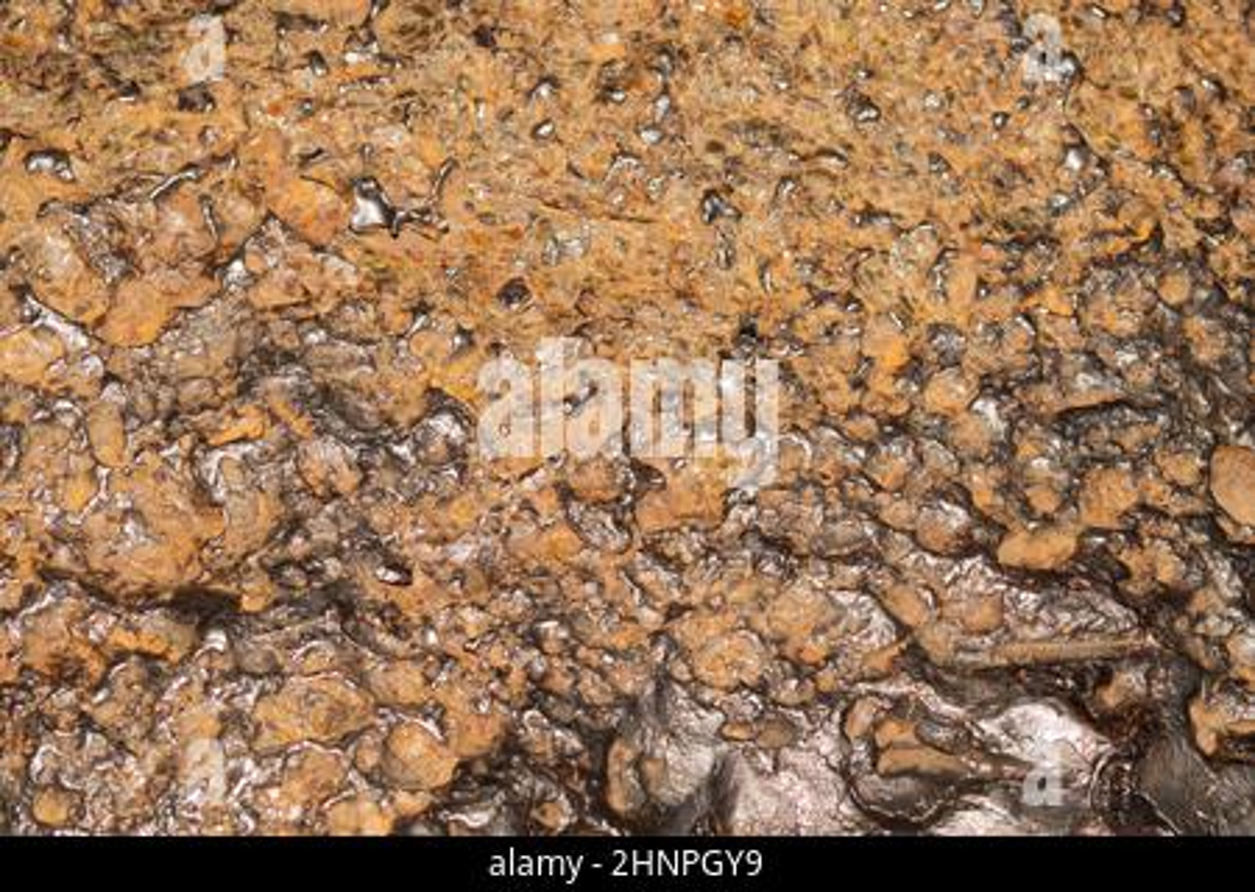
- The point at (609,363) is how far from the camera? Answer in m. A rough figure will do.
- 0.88 meters.
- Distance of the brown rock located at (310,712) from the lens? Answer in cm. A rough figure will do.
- 84 centimeters.
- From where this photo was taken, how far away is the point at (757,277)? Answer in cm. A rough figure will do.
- 88 centimeters.
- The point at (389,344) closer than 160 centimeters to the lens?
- Yep.
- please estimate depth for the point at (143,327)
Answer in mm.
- 870 millimeters.
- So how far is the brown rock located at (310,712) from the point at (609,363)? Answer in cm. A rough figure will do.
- 16 centimeters.
